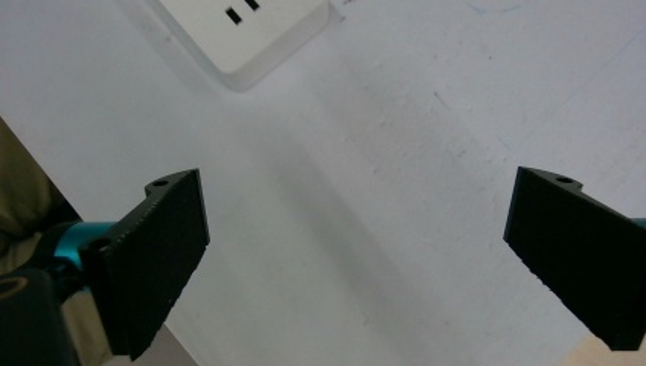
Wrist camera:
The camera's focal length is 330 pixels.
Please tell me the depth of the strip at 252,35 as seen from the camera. ~199 mm
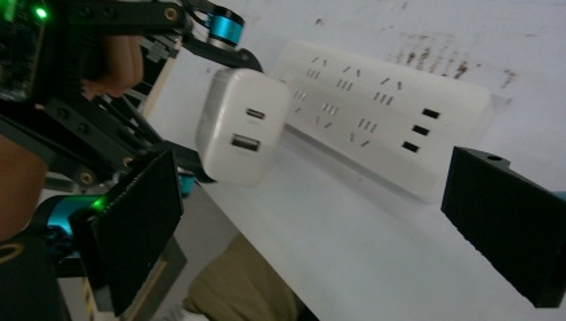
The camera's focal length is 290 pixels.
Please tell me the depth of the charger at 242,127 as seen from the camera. ~138 mm
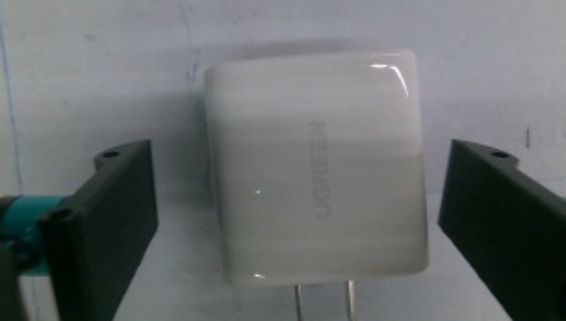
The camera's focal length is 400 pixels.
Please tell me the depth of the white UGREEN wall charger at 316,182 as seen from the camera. ~84 mm
